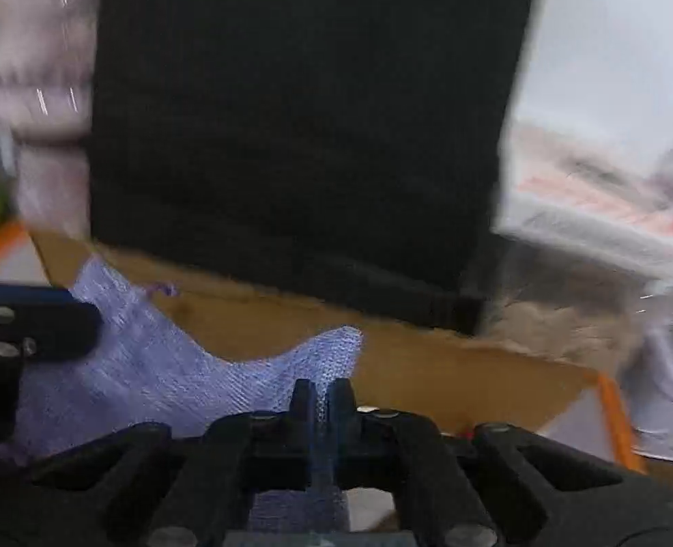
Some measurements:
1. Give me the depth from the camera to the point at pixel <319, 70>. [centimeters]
23.2 centimetres
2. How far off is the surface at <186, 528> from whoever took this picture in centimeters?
5.7 centimetres
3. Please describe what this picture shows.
A black gripper is positioned at a light purple knitted cloth in an open cardboard box with orange edges, with a large black panel-like object and blurred packages behind it.
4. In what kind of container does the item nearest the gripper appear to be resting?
An open cardboard box.
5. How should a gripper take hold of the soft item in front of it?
Pinch a raised fold and lift gently.
